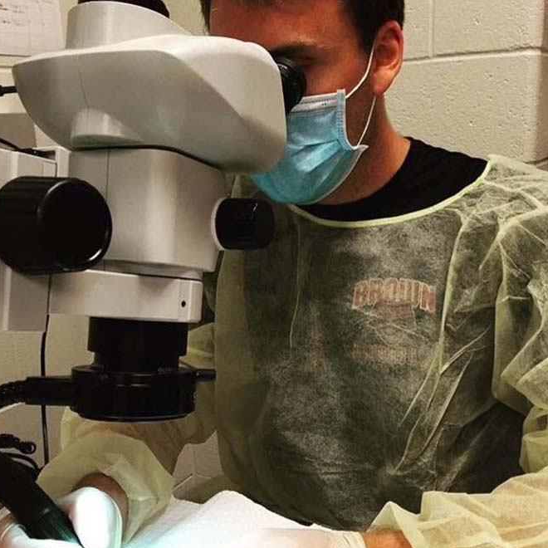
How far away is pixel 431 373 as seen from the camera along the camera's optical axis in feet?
3.33

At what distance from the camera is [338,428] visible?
1.07 metres

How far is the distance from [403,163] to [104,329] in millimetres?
638

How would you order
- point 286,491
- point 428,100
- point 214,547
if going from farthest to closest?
point 428,100 > point 286,491 > point 214,547

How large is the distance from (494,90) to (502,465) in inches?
27.2

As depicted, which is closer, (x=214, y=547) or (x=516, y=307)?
(x=214, y=547)

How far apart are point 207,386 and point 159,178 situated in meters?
0.70

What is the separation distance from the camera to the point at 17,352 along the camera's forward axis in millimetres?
1454

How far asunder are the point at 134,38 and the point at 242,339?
0.64 m

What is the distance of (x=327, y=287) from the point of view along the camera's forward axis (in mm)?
1088

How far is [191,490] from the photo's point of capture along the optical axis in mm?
1330

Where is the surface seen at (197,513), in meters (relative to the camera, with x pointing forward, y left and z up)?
(0.91, 0.10, -0.31)

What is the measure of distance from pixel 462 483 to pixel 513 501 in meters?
0.27

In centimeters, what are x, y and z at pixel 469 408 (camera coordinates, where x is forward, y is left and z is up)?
(104, -29, -20)

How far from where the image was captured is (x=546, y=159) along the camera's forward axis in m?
1.36

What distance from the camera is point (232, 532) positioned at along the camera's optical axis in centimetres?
84

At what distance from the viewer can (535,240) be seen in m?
0.97

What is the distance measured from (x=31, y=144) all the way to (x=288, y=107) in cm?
72

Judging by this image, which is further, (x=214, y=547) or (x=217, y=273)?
(x=217, y=273)

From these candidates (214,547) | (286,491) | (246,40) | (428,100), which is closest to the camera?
(214,547)

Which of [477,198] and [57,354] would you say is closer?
[477,198]

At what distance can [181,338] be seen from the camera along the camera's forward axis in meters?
0.67

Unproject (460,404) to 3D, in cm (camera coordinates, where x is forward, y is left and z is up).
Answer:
(103, -27, -19)
